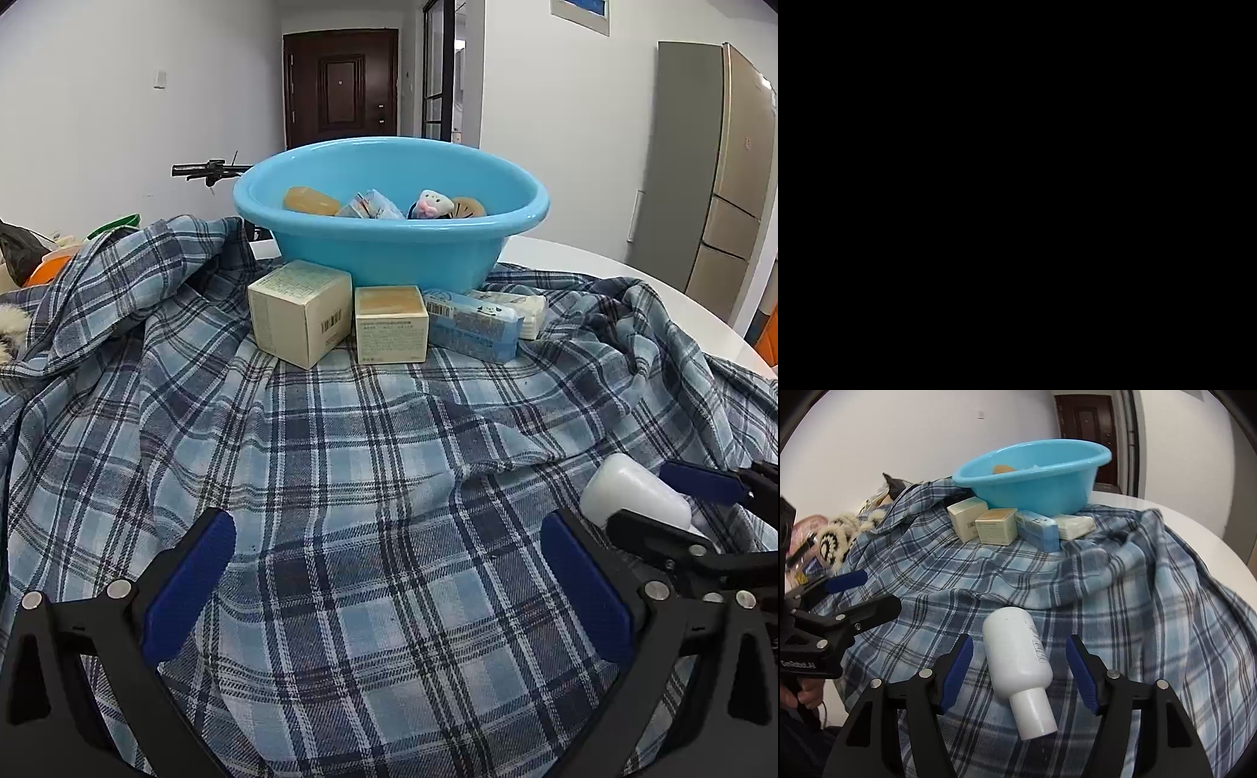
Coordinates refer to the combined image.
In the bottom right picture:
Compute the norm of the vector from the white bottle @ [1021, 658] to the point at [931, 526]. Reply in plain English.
About 33.8 centimetres.
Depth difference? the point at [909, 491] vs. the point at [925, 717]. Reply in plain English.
Estimated 26.9 centimetres.
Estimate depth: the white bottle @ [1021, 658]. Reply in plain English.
I'd estimate 10.2 centimetres.
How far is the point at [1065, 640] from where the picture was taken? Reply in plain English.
14.4 centimetres.
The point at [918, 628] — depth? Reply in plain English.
Estimated at 17.6 centimetres.
